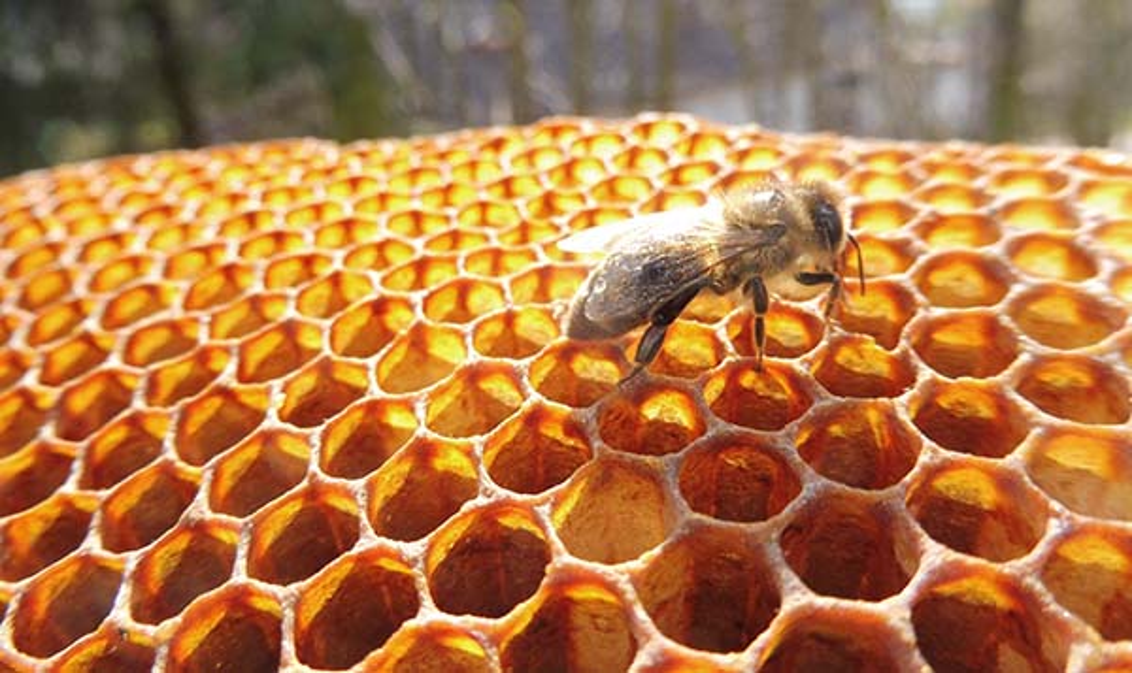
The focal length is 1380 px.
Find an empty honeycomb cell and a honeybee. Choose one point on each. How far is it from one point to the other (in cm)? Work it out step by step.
Empty honeycomb cell: pixel (710, 590), depth ≈ 5.4 cm
Honeybee: pixel (710, 259), depth ≈ 5.8 cm
Offset across the image ≈ 1.3 cm
Depth offset = 5.8 − 5.4 = 0.4 cm
Distance = √(offset across the image² + depth offset²) = √(1.3² + 0.4²) = 1.4 cm
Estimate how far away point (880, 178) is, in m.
0.071
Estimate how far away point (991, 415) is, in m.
0.056
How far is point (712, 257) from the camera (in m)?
0.058
